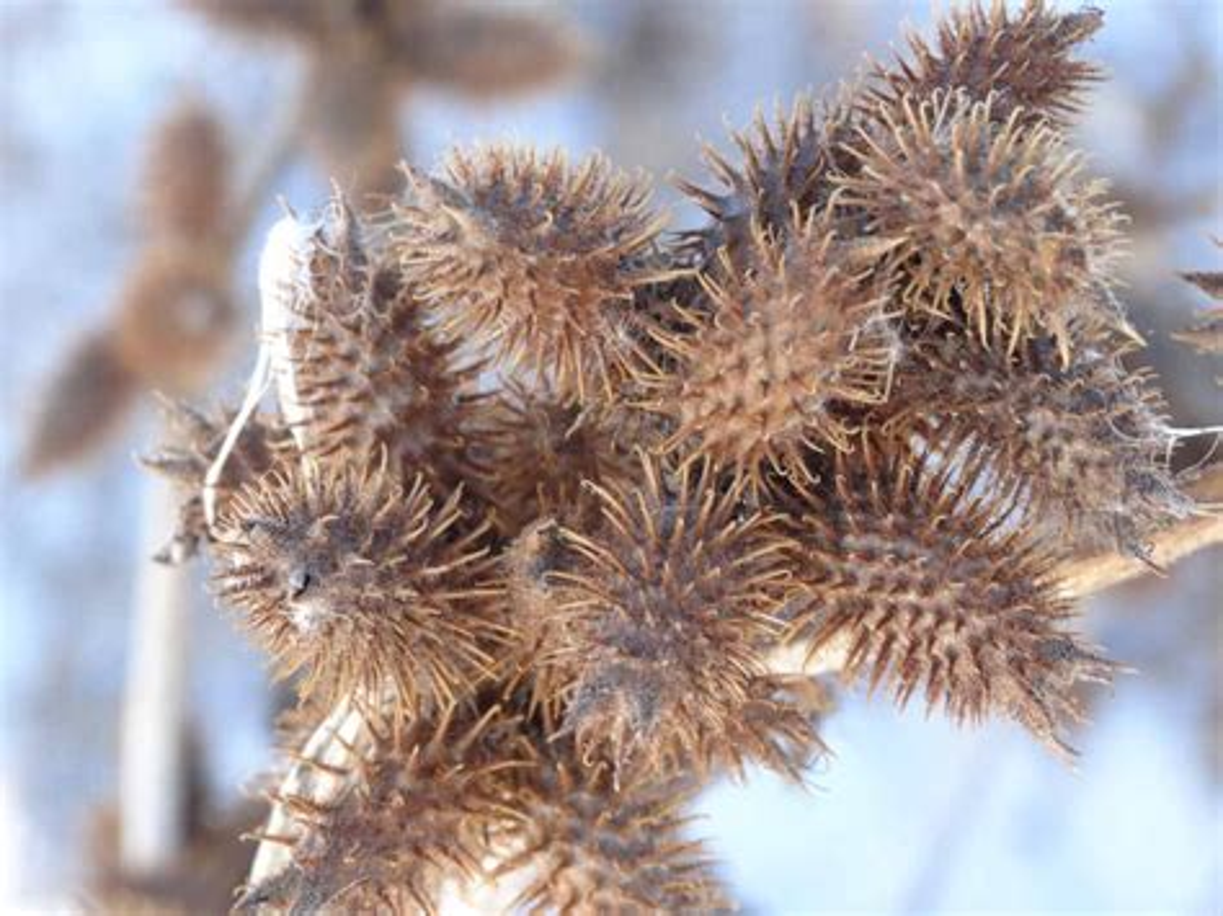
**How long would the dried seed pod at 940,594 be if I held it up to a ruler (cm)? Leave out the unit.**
2.5

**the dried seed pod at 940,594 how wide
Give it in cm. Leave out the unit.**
1.6

